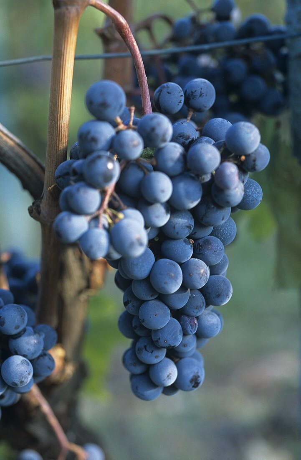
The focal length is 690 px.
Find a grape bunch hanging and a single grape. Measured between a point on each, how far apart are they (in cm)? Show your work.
Grape bunch hanging: pixel (161, 221), depth ≈ 26.2 cm
Single grape: pixel (105, 100), depth ≈ 24.5 cm
Gap in the image plane ≈ 4.7 cm
Depth gap = 26.2 - 24.5 = 1.7 cm
Straight-line distance = √(gap in the image plane² + depth gap²) = √(4.7² + 1.7²) = 5.0 cm
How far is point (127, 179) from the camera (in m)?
0.257
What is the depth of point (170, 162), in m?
0.258
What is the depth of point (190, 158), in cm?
25.8
